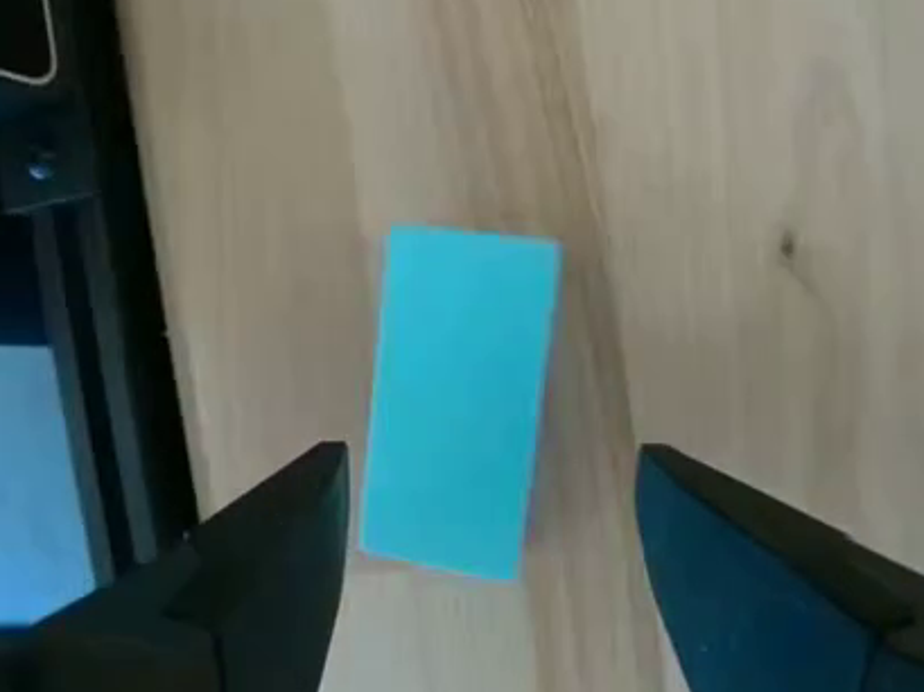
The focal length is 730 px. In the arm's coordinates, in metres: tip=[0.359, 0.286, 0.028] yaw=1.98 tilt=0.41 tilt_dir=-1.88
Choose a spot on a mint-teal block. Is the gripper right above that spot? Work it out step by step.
Mint-teal block: pixel (464, 399)
Where the gripper would land: (516, 444)
Gap right in the image: about -0.009 m
Gap up in the image: about 0.008 m
Image right, in the arm's axes = (cos(yaw), sin(yaw)) = (cos(1.98), sin(1.98)) = (-0.398, 0.917)
Image up, in the arm's axes = (-sin(yaw), cos(yaw)) = (-0.917, -0.398)
Move = gap right * image right + gap up * image up = -0.009 * (-0.398, 0.917) + 0.008 * (-0.917, -0.398) = (-0.004, -0.011) m
Goal = tip + move = (0.359, 0.286) + (-0.004, -0.011) = (0.355, 0.275) m
Length of the move = sqrt((-0.004)^2 + (-0.011)^2) = 0.012 m
Lined up (within 0.02 m)? 0.012 < 0.02, so yes
